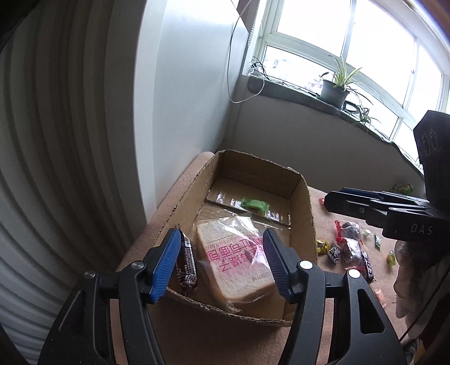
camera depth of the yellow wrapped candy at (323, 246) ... 0.25 metres
